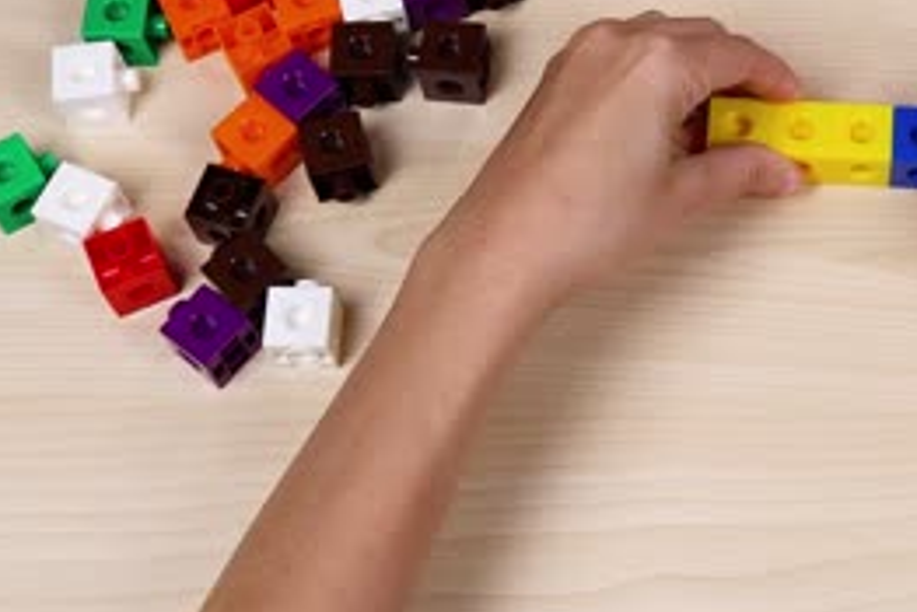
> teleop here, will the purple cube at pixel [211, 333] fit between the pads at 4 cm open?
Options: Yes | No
Yes
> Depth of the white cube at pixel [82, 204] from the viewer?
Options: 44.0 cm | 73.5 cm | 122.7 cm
73.5 cm
